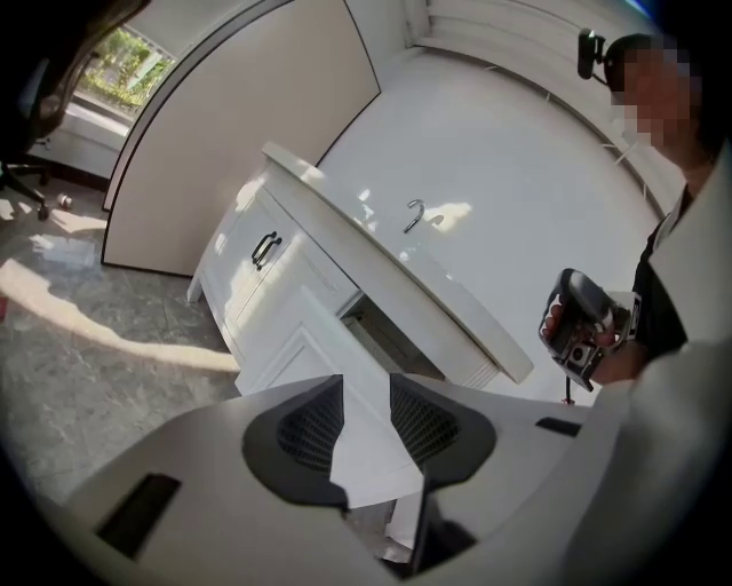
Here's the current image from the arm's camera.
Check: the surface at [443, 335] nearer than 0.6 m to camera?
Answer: Yes.
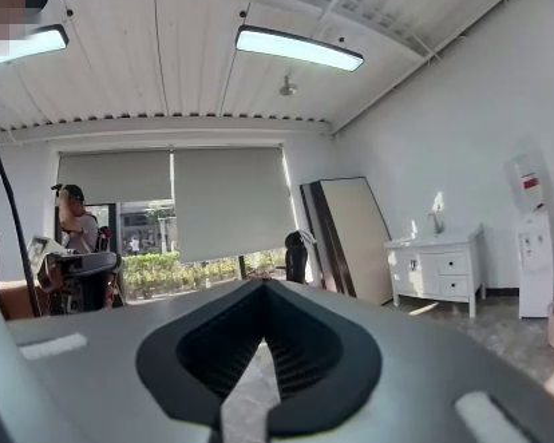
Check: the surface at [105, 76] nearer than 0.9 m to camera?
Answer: No.
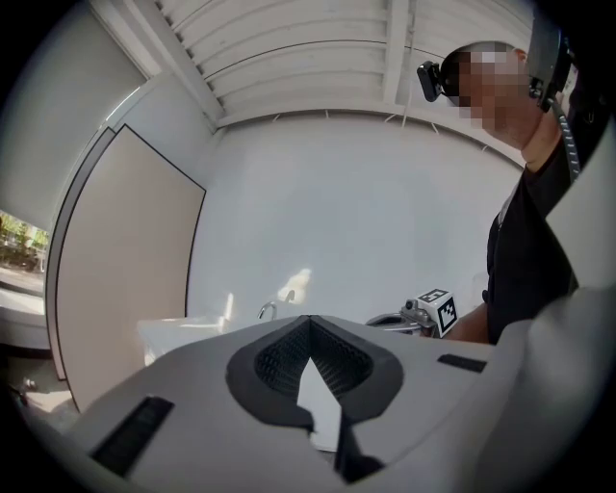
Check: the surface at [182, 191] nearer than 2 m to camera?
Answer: Yes.
